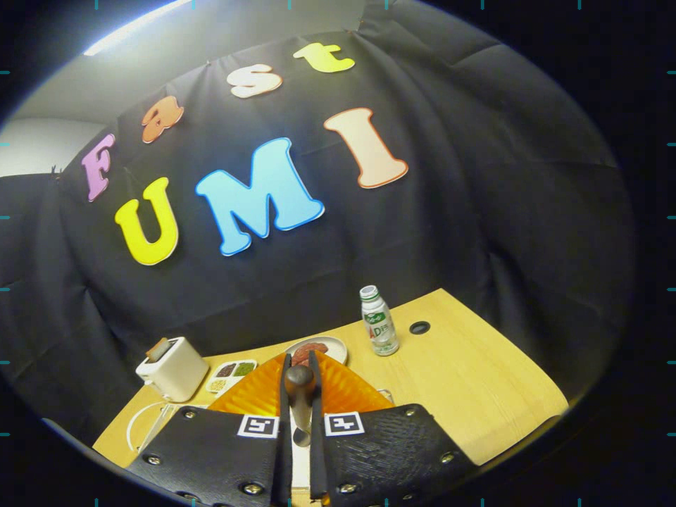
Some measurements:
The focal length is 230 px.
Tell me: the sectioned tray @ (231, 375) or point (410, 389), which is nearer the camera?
Point (410, 389).
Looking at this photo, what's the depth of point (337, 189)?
Approx. 63.9 cm.
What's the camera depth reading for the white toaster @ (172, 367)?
Approx. 44.4 cm.
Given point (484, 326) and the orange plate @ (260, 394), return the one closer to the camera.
The orange plate @ (260, 394).
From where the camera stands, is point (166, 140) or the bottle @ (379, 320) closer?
The bottle @ (379, 320).
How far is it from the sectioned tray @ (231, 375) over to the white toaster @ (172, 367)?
Approx. 17.7 cm.
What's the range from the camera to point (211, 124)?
Approx. 56.3 cm.
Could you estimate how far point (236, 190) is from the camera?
Approx. 61.7 cm.
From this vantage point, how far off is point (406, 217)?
Approx. 66.5 cm.
